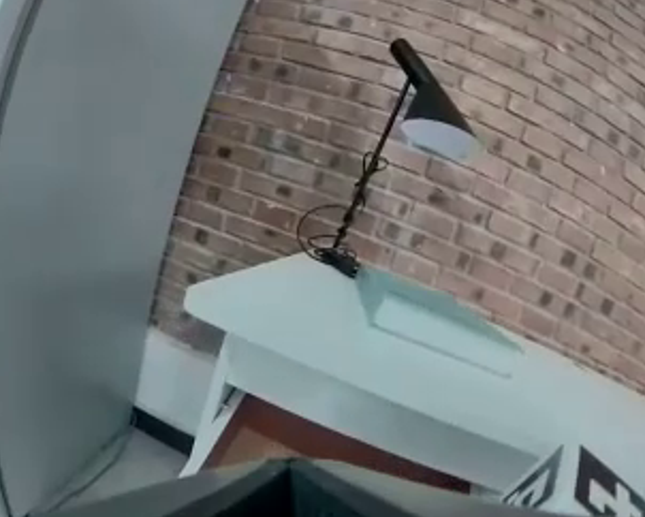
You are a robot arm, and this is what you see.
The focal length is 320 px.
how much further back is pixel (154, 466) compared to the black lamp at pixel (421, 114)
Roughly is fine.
23 cm
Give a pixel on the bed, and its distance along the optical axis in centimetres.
not in frame
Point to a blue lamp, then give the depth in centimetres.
blue lamp not found
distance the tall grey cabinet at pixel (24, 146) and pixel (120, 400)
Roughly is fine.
73 cm
